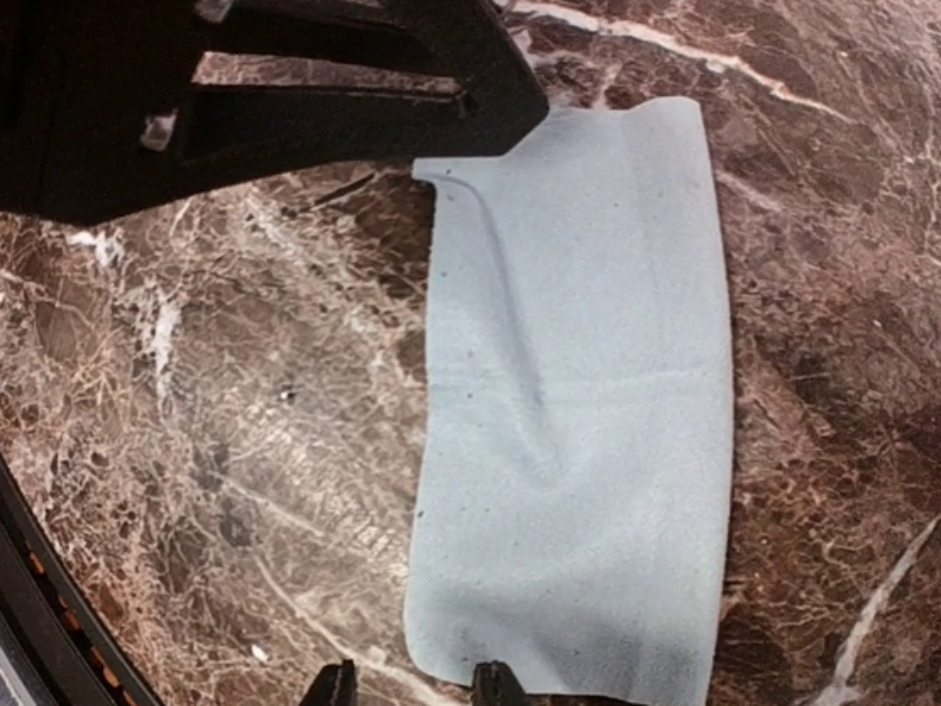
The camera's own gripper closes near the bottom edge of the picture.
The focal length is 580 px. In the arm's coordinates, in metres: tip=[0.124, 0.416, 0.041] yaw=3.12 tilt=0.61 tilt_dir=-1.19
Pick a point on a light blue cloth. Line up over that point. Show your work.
Light blue cloth: at (569, 552)
Spot straight below the gripper: (450, 640)
Error right in the image ≈ 0.026 m
Error up in the image ≈ 0.021 m
Image right, in the arm's axes = (cos(yaw), sin(yaw)) = (cos(3.12), sin(3.12)) = (-1.000, 0.022)
Image up, in the arm's axes = (-sin(yaw), cos(yaw)) = (-0.022, -1.000)
Move = error right × image right + error up × image up = 0.026 × (-1.000, 0.022) + 0.021 × (-0.022, -1.000) = (-0.026, -0.020) m
Target = tip + move = (0.124, 0.416) + (-0.026, -0.020) = (0.098, 0.396) m
Length of the move = √((-0.026)² + (-0.020)²) = 0.033 m
Already lined up (within 0.02 m)? 0.033 ≥ 0.02, so no
